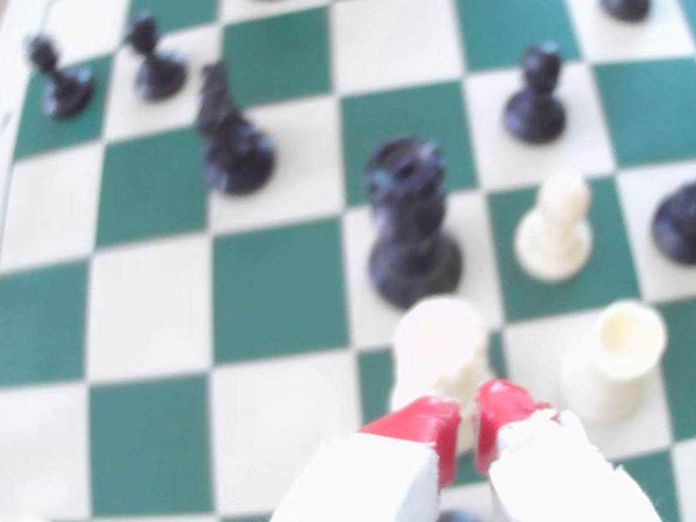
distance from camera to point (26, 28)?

258 millimeters

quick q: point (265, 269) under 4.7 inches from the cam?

no

